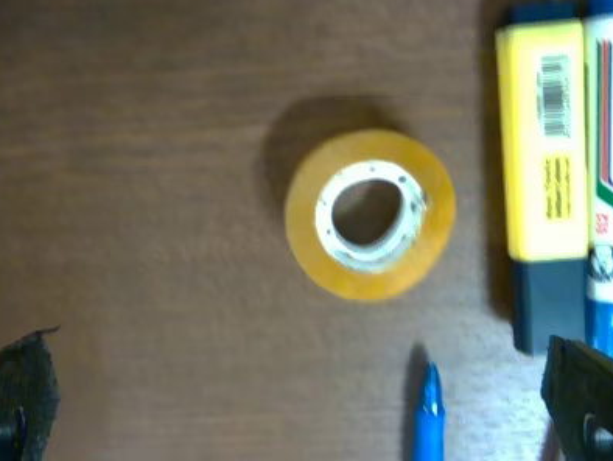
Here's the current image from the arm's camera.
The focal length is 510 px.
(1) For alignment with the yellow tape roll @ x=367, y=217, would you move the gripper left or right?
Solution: right
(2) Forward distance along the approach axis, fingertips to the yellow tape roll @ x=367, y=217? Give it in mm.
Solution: 89 mm
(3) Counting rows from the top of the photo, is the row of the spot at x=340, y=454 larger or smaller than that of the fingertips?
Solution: larger
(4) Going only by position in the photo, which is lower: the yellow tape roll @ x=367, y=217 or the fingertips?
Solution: the fingertips
